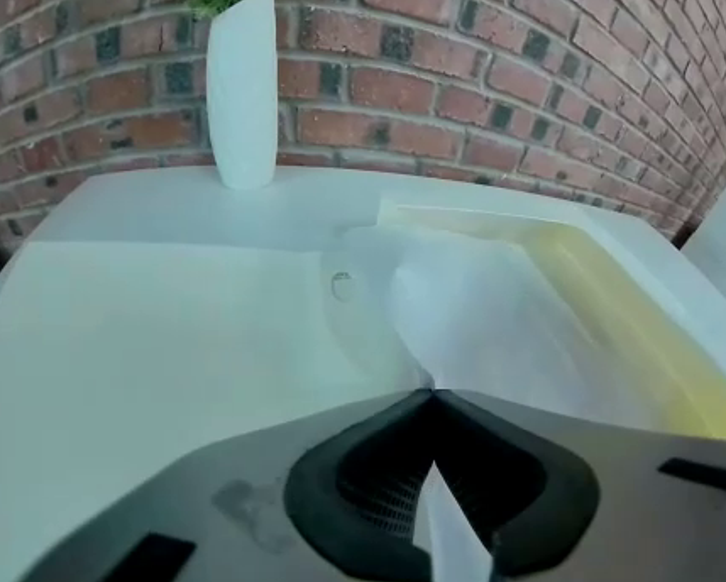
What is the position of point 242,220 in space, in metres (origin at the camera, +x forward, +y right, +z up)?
(0.235, -0.115, 0.063)

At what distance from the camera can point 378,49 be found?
225mm

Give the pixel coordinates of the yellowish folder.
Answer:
(623, 290)

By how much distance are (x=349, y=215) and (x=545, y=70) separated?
36.0 cm

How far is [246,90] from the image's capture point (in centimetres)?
19.6

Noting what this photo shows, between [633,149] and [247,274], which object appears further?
[633,149]

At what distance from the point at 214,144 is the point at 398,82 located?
8.81 inches

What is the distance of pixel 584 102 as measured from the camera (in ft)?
0.83

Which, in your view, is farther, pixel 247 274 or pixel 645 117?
pixel 645 117

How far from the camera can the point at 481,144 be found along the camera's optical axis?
32.2 cm

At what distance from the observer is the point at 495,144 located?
12.68 inches

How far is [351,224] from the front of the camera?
250 mm

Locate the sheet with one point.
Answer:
[471, 327]

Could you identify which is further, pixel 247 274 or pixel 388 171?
pixel 388 171

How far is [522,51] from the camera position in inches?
8.36

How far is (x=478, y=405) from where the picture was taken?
8.7cm

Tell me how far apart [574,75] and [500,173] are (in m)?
0.21

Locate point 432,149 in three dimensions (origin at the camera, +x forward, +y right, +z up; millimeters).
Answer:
(327, 94, 205)

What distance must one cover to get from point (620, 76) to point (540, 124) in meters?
0.20

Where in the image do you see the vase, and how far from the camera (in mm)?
(244, 88), 194 mm
